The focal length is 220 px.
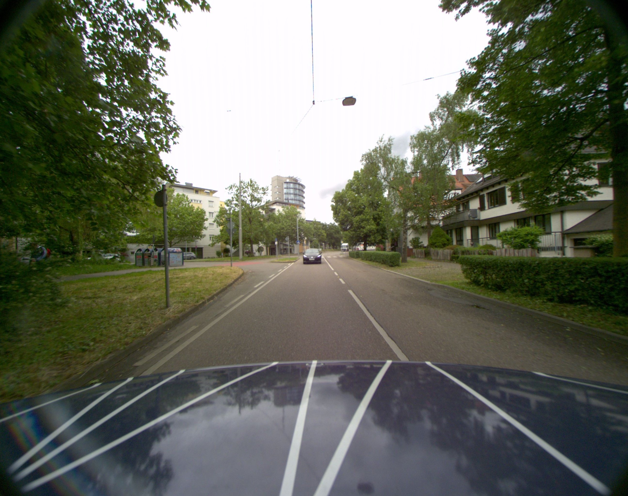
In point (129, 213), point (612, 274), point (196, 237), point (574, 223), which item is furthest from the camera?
point (196, 237)

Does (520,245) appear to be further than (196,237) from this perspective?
No

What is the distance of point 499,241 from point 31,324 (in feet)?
71.2

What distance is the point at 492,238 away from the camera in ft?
66.0

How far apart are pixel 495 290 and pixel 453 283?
2.84 metres

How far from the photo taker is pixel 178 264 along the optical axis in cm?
1981

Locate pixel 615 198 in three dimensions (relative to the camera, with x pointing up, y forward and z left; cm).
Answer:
(107, 450, -612)

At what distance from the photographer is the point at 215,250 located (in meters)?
53.1

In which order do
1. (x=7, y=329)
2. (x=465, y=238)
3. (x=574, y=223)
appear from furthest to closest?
(x=465, y=238), (x=574, y=223), (x=7, y=329)

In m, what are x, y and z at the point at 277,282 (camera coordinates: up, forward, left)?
(-1.59, 11.11, 1.89)

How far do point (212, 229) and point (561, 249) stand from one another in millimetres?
56082

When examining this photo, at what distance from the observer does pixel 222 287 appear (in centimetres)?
890

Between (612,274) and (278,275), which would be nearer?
(612,274)

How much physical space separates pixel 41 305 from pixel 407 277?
1236 cm

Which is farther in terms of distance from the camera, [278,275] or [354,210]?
[354,210]

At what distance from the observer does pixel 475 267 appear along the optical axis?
700cm

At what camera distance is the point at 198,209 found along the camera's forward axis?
42.1 meters

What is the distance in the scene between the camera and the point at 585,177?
542cm

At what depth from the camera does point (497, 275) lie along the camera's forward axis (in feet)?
20.5

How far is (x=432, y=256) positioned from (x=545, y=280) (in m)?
17.5

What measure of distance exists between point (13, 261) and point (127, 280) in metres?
8.57

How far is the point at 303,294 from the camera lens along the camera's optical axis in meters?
7.94

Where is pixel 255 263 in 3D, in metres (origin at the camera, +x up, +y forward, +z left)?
(-1.48, 25.15, 6.79)
